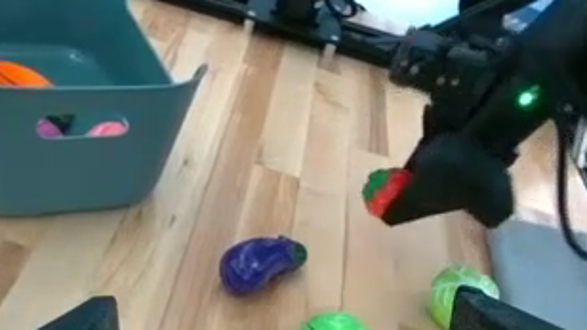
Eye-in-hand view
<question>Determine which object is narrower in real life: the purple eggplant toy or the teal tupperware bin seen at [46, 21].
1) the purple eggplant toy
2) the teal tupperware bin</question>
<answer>1</answer>
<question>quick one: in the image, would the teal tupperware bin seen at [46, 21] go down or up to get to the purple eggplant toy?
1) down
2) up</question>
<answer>1</answer>
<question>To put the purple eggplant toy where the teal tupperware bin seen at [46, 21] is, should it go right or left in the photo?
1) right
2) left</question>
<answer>2</answer>
